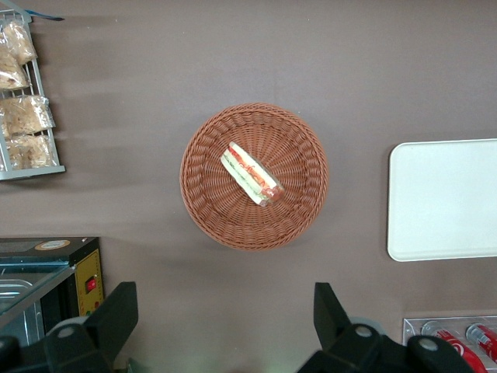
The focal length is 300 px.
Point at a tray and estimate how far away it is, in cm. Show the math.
Location: (443, 196)
Edge pixels: (442, 141), (442, 258)
Apparent span = 258 − 141 = 117 px
Physical span ≈ 25.7 cm
Depth = focal length × physical span ÷ apparent span = 300 × 25.7 ÷ 117 = 65.9 cm
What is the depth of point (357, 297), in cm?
68.5
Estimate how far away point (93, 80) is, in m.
0.596
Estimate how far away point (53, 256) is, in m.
0.549
